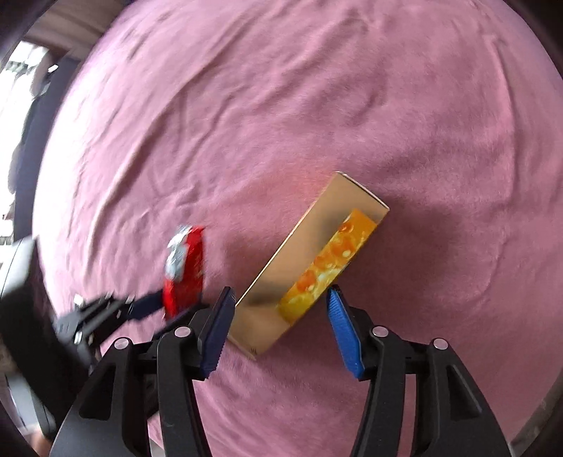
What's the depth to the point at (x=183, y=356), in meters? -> 0.062
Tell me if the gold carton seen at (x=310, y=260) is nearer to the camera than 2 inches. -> No.
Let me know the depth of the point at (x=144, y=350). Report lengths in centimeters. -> 6.6
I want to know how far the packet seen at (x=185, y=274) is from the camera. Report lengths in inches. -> 5.8
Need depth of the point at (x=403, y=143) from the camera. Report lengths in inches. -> 5.1
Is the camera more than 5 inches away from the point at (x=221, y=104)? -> Yes.
